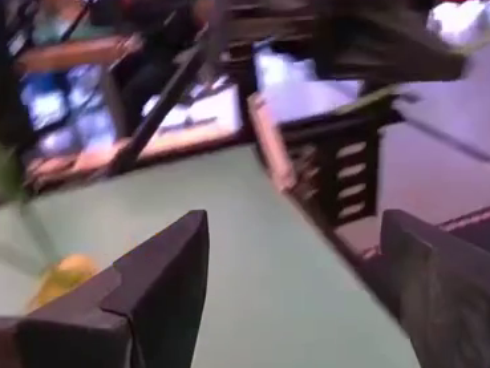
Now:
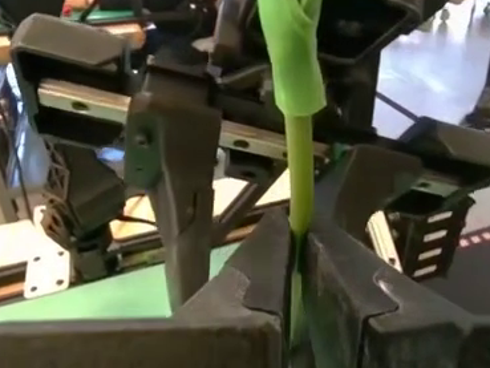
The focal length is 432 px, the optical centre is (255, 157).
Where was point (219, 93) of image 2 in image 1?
moved
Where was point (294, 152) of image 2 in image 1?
moved
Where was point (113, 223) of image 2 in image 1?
[38, 162]
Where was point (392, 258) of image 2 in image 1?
[287, 174]
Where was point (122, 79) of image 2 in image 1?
moved
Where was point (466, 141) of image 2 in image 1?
moved
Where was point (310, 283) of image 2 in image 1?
on the gripper
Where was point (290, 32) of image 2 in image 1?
moved
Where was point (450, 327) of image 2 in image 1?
on the gripper
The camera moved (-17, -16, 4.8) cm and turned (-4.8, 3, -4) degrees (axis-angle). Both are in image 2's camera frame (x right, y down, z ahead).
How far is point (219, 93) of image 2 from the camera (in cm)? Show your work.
Match in image 1: it moved, so can't triangulate
Depth ~ 15.7 cm
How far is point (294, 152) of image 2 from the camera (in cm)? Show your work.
Match in image 1: it moved, so can't triangulate
Depth ~ 9.2 cm
